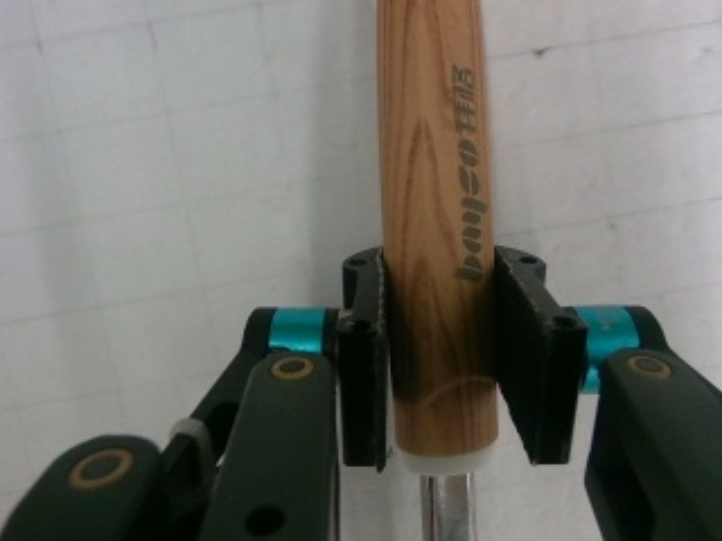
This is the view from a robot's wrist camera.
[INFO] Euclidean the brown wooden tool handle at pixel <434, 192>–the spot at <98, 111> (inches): 3.2
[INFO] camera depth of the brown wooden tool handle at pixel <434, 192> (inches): 3.3
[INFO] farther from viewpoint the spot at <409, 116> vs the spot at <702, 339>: spot at <702, 339>
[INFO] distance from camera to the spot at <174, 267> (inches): 4.6
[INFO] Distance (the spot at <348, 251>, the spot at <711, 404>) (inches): 3.0
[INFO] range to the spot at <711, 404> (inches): 2.2
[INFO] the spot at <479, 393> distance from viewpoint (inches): 3.3
